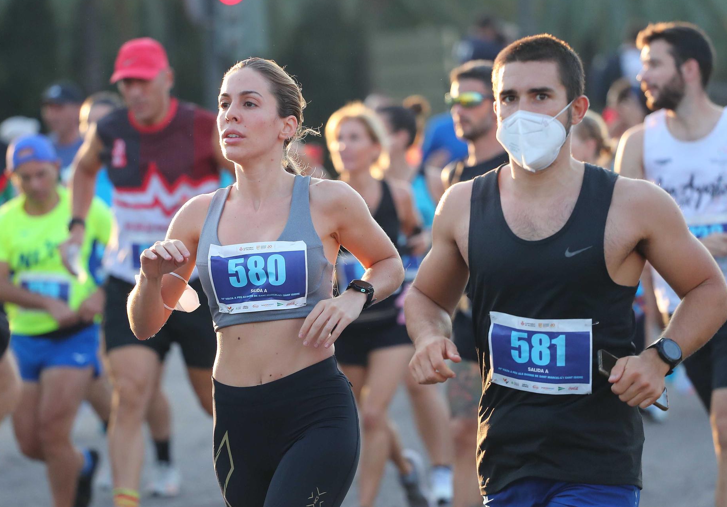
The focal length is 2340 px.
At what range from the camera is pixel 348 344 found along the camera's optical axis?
13905 mm

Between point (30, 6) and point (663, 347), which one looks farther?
point (30, 6)

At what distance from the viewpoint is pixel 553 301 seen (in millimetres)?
7229

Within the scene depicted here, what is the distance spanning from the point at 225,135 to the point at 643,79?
3804mm

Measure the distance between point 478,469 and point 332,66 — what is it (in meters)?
42.8

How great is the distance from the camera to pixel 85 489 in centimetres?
1450

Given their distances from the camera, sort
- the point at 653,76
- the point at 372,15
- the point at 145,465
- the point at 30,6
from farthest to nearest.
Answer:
1. the point at 372,15
2. the point at 30,6
3. the point at 145,465
4. the point at 653,76

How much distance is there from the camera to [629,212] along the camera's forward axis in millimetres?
7164

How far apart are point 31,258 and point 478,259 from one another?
7811 millimetres

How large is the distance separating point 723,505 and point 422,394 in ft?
15.4

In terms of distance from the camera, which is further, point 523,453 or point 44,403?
point 44,403

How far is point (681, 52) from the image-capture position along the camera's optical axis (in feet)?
37.0

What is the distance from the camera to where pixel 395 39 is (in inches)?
1902

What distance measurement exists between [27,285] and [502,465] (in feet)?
25.3

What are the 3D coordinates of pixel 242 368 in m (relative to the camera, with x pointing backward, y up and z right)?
(-7.96, -0.39, -0.41)

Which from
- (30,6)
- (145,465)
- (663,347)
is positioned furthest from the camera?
(30,6)

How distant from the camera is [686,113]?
11210 millimetres

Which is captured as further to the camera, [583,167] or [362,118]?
[362,118]

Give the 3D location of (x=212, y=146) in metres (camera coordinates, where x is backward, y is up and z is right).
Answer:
(-13.18, 0.60, -0.85)

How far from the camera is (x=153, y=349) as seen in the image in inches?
511

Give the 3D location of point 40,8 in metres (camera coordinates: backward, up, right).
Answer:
(-43.58, 4.56, -6.03)

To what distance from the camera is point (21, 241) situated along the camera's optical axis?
1481 cm

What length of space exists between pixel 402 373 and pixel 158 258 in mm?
6513
